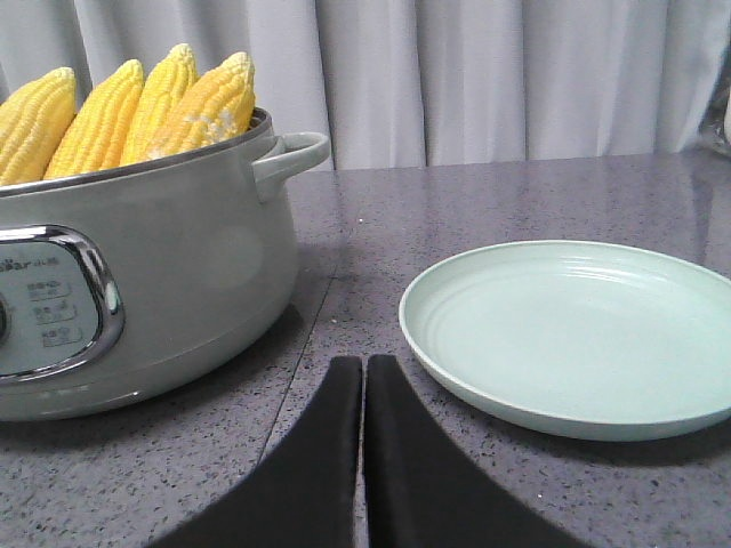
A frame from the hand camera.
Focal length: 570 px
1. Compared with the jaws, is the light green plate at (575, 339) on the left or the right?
Right.
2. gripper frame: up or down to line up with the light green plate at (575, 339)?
Down.
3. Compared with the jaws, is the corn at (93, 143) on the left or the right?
Left.
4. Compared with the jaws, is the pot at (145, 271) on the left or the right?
Left.
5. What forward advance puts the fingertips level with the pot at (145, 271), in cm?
15.1cm.
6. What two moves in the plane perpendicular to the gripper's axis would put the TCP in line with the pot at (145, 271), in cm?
Left: 10.3cm and down: 3.3cm.
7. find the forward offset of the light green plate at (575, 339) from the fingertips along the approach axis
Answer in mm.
189mm.
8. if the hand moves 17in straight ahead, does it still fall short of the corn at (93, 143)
No.
